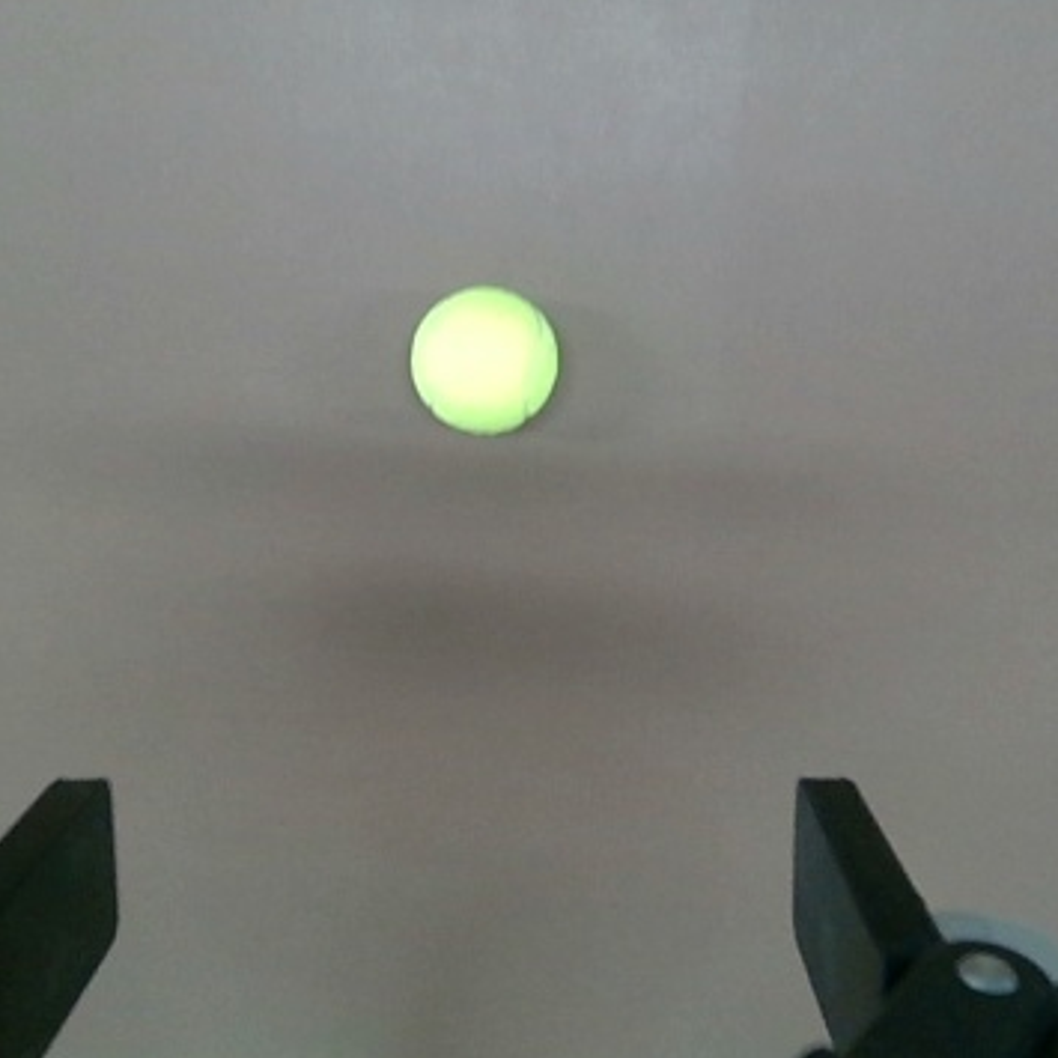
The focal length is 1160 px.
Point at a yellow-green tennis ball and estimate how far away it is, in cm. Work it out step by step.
Pixel: (484, 356)
Endpoints: (432, 412), (536, 308)
Span in pixels = √((536 − 432)² + (412 − 308)²) = 147 px
Actual span ≈ 6.5 cm
Distance = focal length × actual span / span in pixels = 1160 × 6.5 / 147 = 51.3 cm
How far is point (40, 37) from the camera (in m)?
0.541
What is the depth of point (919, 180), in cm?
54.2
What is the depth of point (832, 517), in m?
0.563
